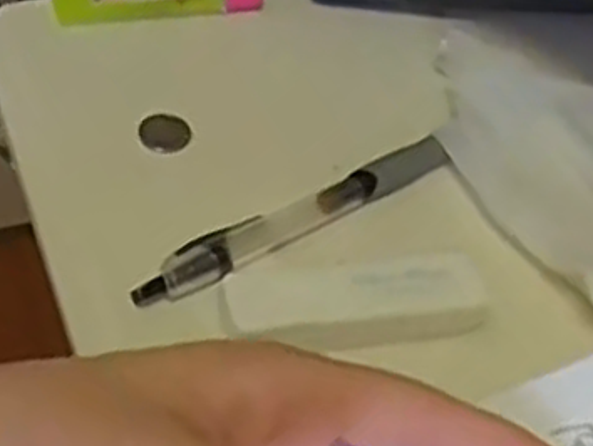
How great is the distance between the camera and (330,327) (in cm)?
32.5

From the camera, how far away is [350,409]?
266 mm

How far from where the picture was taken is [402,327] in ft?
1.103

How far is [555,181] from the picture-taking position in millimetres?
396

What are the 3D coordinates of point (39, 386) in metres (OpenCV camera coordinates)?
(-0.057, 0.036, 0.249)

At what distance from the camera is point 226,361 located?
0.255 meters

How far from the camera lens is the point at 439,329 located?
13.47 inches

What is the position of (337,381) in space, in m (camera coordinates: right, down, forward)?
(0.009, 0.036, 0.268)

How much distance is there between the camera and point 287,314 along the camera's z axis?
321 millimetres

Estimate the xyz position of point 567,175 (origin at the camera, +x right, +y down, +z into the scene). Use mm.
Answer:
(93, -17, 400)

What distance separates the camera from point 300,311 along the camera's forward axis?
0.324 meters

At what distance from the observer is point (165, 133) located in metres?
0.388

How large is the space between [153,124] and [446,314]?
121 millimetres

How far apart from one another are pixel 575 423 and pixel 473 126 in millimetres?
138

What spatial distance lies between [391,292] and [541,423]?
0.200 feet

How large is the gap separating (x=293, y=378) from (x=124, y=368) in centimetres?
3.8

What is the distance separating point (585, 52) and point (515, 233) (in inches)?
3.93

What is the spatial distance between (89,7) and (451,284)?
17.3 cm
